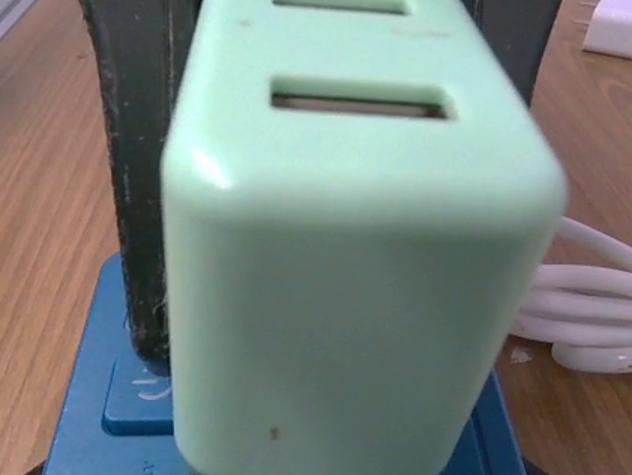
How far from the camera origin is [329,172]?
0.037 m

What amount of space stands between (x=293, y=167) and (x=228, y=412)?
0.024 meters

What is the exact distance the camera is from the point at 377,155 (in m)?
0.038

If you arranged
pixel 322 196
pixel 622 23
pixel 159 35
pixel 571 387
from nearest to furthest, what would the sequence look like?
1. pixel 322 196
2. pixel 159 35
3. pixel 571 387
4. pixel 622 23

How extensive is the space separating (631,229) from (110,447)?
0.256 metres

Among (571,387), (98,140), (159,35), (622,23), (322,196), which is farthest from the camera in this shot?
(622,23)

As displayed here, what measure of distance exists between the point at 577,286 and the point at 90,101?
0.287 meters

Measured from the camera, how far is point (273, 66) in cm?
4.6

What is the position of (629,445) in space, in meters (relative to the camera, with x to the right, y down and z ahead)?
(0.095, 0.063, 0.178)

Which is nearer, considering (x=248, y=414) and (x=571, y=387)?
(x=248, y=414)

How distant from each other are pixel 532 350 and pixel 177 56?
0.594ft

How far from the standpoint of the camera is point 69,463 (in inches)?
2.62

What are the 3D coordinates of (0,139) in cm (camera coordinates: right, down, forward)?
(-17.3, -5.4, 31.5)

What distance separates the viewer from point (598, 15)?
1.333ft

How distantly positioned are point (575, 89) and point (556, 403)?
0.249m

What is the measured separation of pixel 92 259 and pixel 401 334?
0.217 m

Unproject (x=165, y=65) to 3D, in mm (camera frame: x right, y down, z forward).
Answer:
(-15, -18, 61)

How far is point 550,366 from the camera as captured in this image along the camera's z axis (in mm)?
202

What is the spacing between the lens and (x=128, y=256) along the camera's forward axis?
2.51 inches

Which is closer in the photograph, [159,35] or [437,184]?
[437,184]

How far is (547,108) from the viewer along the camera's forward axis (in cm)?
35.4

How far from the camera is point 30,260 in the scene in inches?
9.32

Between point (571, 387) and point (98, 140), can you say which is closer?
point (571, 387)
